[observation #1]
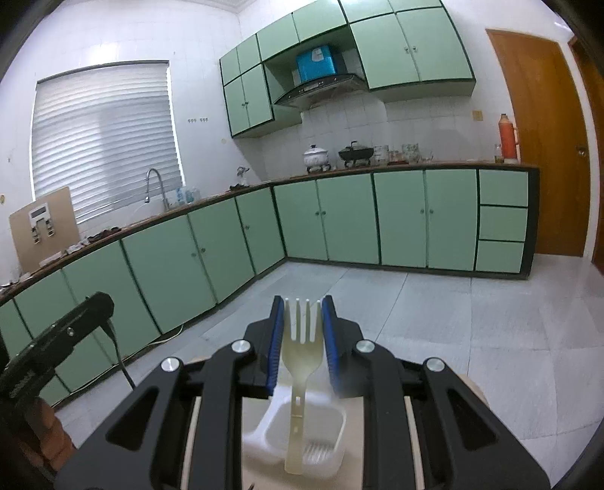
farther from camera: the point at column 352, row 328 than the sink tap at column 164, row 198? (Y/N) N
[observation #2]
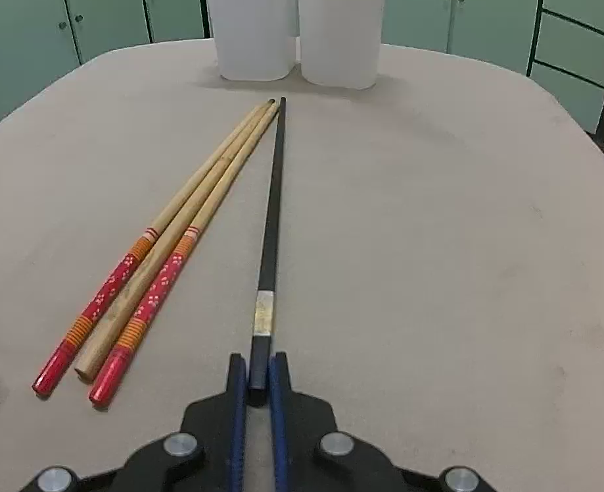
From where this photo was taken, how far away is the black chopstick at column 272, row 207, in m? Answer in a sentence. I'd say 0.19m.
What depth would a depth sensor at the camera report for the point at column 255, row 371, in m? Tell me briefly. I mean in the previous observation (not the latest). 0.07m from the camera.
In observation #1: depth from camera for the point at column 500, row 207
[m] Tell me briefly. Estimated at 1.03m.
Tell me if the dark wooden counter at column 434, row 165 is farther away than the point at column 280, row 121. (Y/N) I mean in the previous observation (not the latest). N
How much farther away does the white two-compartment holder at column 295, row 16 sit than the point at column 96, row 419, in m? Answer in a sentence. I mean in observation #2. Depth difference is 0.19m.
